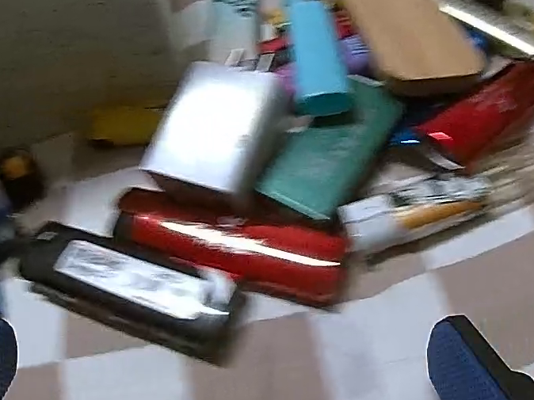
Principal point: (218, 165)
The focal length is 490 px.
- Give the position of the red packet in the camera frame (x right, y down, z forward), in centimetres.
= (0.1, 2.0, 14.6)
